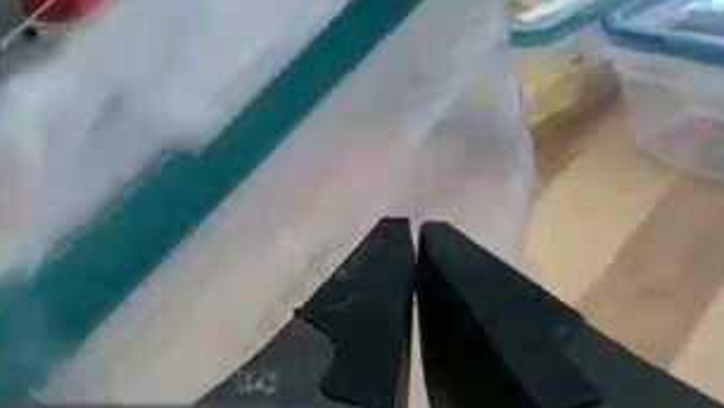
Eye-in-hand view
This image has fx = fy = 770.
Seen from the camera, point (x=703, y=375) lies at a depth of 0.287 meters.
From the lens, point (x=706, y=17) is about 0.365 meters away.
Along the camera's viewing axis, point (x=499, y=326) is 0.074 meters out.
